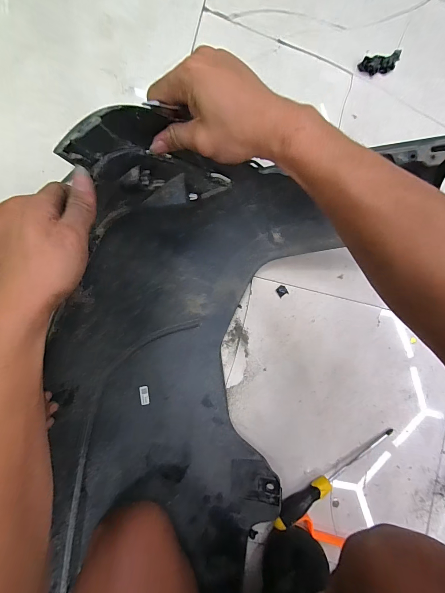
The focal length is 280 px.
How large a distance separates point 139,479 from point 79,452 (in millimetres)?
109

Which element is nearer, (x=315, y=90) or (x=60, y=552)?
(x=60, y=552)

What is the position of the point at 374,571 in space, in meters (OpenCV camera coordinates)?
(0.109, 0.198, 0.201)

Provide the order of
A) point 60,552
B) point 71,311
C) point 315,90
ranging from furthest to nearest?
point 315,90 → point 60,552 → point 71,311

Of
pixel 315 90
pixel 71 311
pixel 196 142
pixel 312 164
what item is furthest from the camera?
pixel 315 90

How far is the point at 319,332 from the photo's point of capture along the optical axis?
492 millimetres

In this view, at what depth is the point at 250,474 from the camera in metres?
0.44

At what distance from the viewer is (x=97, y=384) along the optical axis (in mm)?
420

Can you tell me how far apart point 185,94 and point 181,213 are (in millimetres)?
179

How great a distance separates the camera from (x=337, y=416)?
19.41 inches

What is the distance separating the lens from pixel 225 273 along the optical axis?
1.505 feet

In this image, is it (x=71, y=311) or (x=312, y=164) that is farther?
(x=71, y=311)

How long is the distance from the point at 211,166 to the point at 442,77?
52.6cm

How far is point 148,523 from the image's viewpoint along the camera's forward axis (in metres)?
0.39

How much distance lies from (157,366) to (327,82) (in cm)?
58.8

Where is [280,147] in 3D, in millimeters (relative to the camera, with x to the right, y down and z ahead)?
(47, -122, 230)

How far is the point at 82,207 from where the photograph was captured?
24.1cm

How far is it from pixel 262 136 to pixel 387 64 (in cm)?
48.5

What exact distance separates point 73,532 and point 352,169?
0.60 metres

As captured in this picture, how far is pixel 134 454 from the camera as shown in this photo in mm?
456

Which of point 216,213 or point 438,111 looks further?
point 438,111

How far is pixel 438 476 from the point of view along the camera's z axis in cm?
50.0

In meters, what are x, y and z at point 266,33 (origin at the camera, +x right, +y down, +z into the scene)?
(0.079, -0.473, 0.504)
